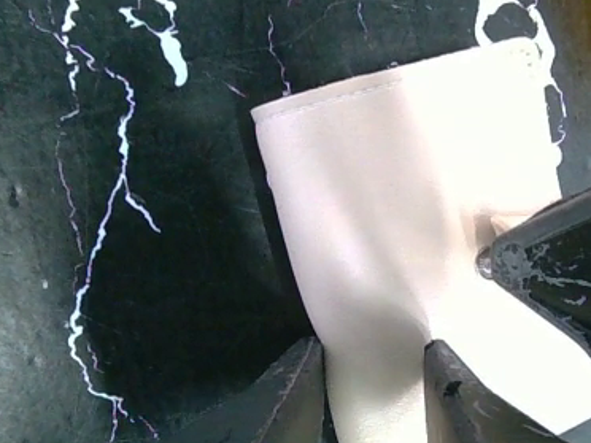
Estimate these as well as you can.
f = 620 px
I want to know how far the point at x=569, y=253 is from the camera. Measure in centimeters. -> 11.2
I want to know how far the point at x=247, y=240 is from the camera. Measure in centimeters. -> 14.5
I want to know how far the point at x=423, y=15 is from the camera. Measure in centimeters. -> 15.7
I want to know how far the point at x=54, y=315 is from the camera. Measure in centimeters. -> 13.4
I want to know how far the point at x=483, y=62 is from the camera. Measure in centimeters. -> 14.6
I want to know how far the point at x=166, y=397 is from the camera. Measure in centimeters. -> 14.1
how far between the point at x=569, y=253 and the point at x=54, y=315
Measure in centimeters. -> 10.4
